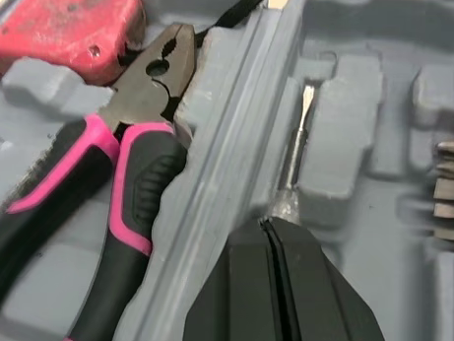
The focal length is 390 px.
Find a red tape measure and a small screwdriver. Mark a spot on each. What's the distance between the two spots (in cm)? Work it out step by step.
Red tape measure: at (59, 15), depth ≈ 16.5 cm
Small screwdriver: at (292, 159), depth ≈ 12.4 cm
Offset across the image ≈ 11.5 cm
Depth offset = 16.5 − 12.4 = 4.1 cm
Distance = √(offset across the image² + depth offset²) = √(11.5² + 4.1²) = 12.2 cm
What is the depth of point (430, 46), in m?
0.149
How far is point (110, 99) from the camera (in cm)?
14.3
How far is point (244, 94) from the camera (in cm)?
13.6
